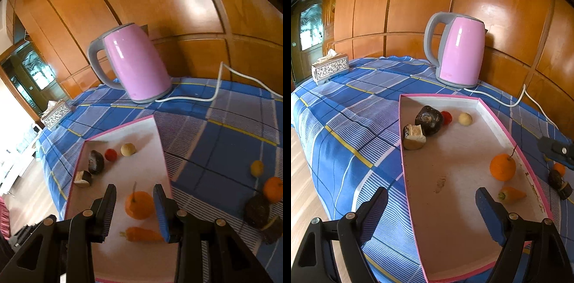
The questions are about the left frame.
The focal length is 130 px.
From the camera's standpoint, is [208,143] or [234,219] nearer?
[234,219]

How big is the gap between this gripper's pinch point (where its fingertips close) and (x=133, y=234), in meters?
0.074

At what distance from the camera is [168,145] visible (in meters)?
0.252

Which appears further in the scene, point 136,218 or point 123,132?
point 123,132

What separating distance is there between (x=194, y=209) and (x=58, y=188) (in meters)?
0.313

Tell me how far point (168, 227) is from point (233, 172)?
16.6 centimetres

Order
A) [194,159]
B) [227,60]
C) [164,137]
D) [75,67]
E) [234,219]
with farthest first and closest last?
[75,67] > [227,60] > [164,137] > [194,159] > [234,219]

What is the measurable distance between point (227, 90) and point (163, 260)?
410 mm

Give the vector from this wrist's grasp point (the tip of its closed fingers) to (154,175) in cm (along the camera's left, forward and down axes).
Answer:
(-2.8, 8.8, 0.9)

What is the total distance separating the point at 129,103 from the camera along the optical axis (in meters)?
0.428

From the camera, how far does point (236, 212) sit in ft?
0.428

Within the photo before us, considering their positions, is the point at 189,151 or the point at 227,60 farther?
the point at 227,60

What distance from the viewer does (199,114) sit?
27.7 centimetres

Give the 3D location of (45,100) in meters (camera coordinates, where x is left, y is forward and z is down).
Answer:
(2.968, 3.288, -1.359)

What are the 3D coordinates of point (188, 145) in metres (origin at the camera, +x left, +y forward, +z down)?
(-0.085, 0.236, 0.006)

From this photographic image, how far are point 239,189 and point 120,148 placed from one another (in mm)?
246

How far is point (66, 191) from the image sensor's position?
0.266 metres

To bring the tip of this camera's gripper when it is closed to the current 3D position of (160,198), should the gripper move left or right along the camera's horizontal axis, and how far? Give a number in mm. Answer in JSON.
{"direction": "right", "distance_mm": 20}

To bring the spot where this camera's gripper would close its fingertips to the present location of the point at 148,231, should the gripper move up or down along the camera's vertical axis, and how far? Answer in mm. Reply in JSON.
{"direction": "down", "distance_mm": 69}

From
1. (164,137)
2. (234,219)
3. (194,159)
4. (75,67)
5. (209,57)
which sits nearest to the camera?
(234,219)

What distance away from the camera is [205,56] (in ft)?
1.090

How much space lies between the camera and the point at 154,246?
0.135m

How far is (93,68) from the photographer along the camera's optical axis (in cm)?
33.8

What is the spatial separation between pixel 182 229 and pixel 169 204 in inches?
1.03

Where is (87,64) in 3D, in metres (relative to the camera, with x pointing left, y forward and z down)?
(0.346, 0.722, -0.510)

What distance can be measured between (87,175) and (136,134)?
140 mm

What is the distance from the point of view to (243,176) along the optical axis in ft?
0.524
